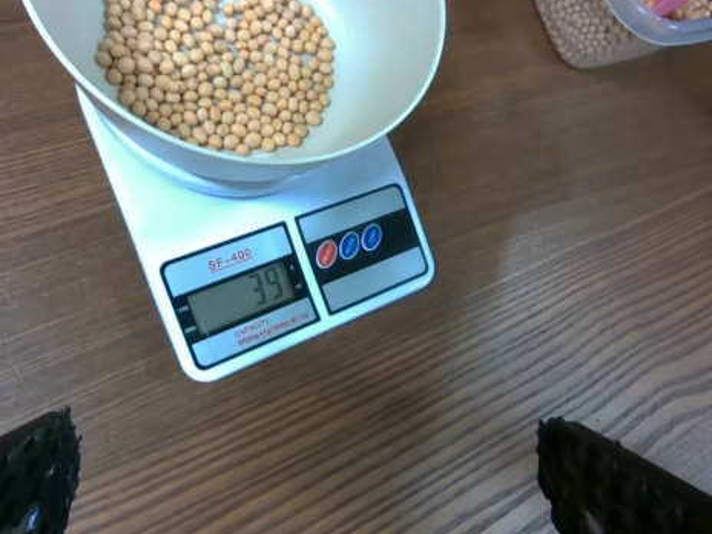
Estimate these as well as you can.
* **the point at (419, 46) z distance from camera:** 22 cm
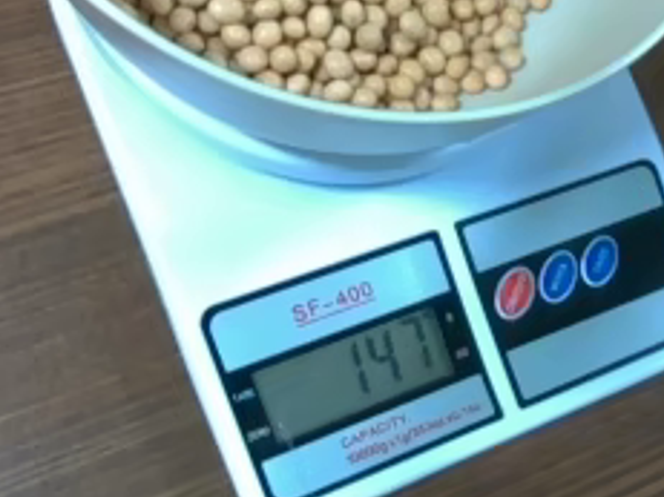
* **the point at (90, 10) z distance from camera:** 18 cm
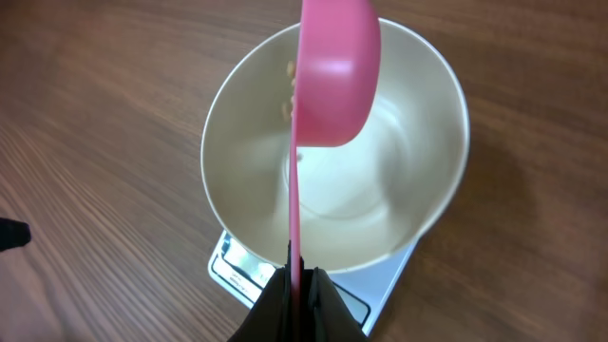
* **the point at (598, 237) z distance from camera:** 21 cm
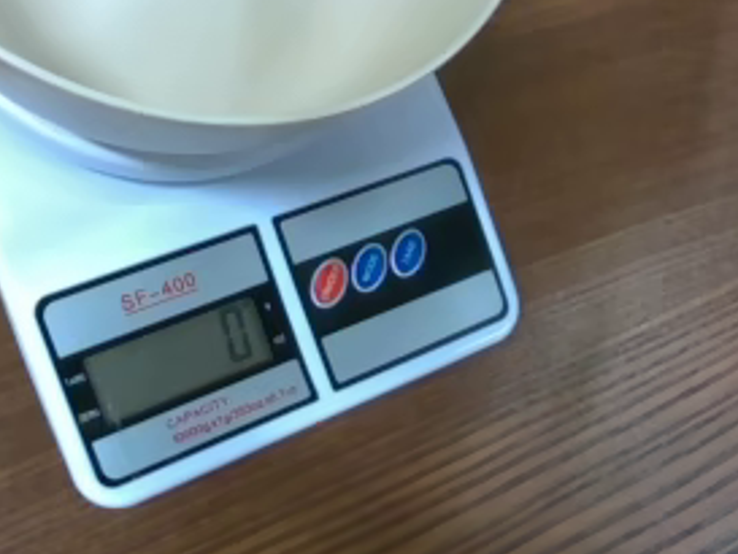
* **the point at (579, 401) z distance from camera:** 31 cm
